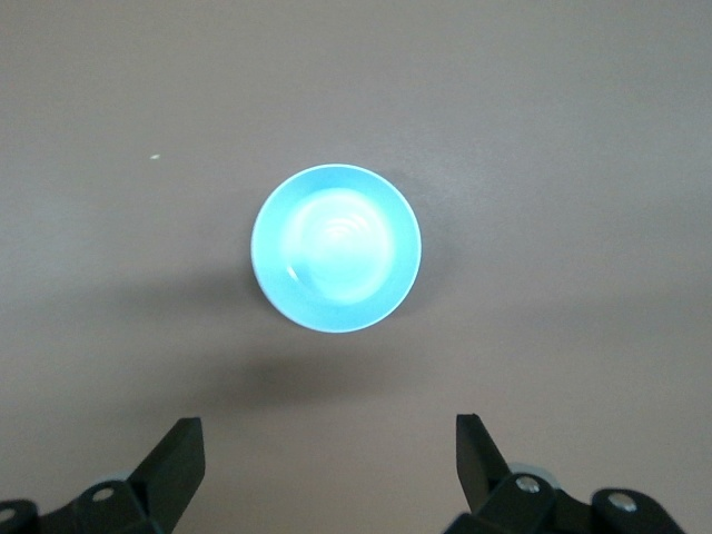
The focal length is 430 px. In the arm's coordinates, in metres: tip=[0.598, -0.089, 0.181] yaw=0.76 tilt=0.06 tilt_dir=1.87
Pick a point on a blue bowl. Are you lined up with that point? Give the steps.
Blue bowl: pixel (336, 248)
Spot straight below the gripper: (336, 335)
Gap right in the picture ≈ 0.000 m
Gap up in the picture ≈ 0.064 m
Picture right, in the arm's axes = (cos(yaw), sin(yaw)) = (cos(0.76), sin(0.76)) = (0.725, 0.689)
Picture up, in the arm's axes = (-sin(yaw), cos(yaw)) = (-0.689, 0.725)
Move = gap right × picture right + gap up × picture up = 0.000 × (0.725, 0.689) + 0.064 × (-0.689, 0.725) = (-0.044, 0.046) m
Target = tip + move = (0.598, -0.089) + (-0.044, 0.046) = (0.554, -0.043) m
Distance to move = √((-0.044)² + 0.046²) = 0.064 m
Lined up (within 0.02 m)? 0.064 ≥ 0.02, so no
